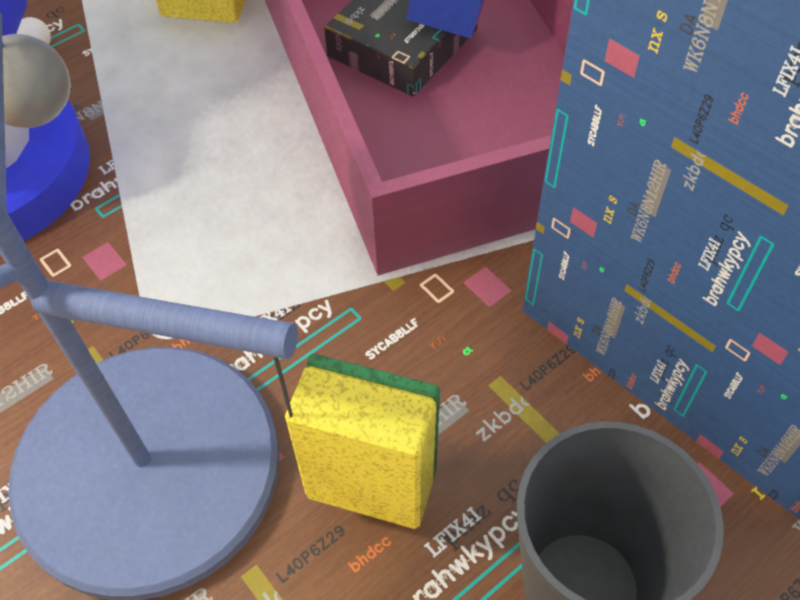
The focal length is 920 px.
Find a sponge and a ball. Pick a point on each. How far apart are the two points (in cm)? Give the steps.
Sponge: pixel (365, 439), depth ≈ 38.3 cm
Ball: pixel (32, 81), depth ≈ 38.6 cm
Difference across the image ≈ 20.4 cm
Depth difference = 38.6 - 38.3 = 0.3 cm
Total distance = √(difference across the image² + depth difference²) = √(20.4² + 0.3²) = 20.4 cm
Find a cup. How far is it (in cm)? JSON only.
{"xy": [616, 518], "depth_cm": 45.1}
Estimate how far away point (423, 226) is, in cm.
54.6
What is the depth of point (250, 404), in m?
0.508
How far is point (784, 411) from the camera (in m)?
0.432
